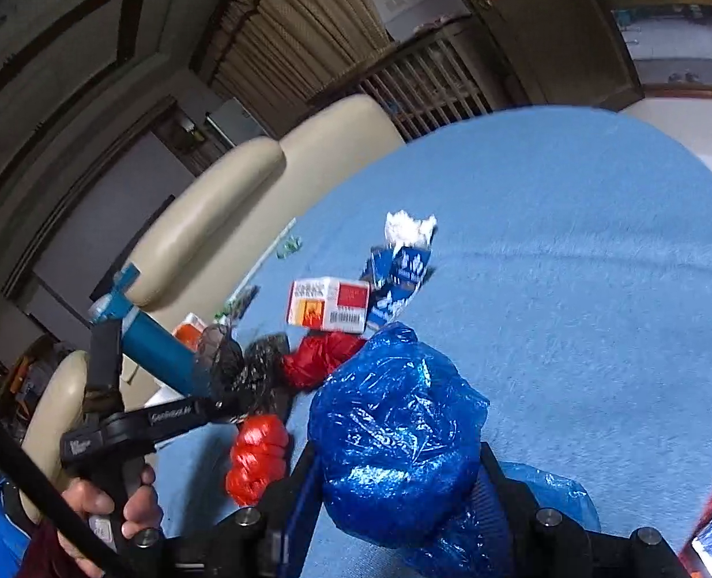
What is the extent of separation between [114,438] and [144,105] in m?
5.034

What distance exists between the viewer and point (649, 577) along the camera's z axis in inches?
1.31

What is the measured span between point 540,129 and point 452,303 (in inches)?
13.40

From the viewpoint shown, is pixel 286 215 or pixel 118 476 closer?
pixel 118 476

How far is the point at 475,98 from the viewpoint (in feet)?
5.806

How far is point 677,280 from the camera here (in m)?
0.157

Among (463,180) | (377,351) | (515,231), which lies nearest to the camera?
(377,351)

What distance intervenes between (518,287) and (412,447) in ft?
0.644

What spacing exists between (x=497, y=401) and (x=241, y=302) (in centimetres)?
54.0

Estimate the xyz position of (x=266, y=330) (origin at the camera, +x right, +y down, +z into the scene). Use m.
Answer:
(-0.128, 0.056, 0.491)

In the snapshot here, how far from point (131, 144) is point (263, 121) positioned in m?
1.753

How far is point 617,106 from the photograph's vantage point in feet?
4.811

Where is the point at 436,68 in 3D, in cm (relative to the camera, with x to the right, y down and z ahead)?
(41.5, -131.4, 175.3)

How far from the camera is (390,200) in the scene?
540 mm

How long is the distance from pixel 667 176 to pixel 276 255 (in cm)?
67.2

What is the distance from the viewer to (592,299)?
19.5cm

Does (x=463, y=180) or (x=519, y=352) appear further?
(x=463, y=180)

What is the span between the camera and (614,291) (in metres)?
0.186

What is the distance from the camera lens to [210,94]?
406.8cm

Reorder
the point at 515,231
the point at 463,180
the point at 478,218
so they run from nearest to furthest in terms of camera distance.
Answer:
the point at 515,231, the point at 478,218, the point at 463,180

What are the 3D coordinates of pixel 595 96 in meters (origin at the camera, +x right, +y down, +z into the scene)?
(1.280, -1.182, 1.459)

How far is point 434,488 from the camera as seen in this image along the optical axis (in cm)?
8.1

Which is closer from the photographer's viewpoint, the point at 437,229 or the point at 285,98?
the point at 437,229
